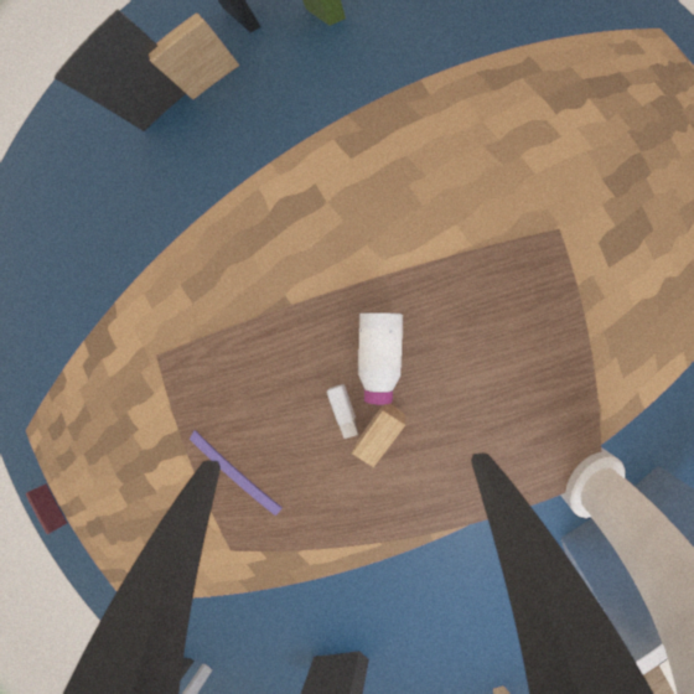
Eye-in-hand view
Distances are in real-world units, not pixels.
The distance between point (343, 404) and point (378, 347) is 8.0cm.
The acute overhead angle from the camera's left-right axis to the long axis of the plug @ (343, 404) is 71°.
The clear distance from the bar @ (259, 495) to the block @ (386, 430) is 15.0cm.
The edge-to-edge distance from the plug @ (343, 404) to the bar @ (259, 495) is 14.7cm.
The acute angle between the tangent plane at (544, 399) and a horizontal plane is 0°.
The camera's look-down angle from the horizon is 79°.
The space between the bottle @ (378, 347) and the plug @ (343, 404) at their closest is 2.0cm.
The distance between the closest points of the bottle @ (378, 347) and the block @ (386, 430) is 0.5cm.
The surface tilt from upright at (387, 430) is 90°.
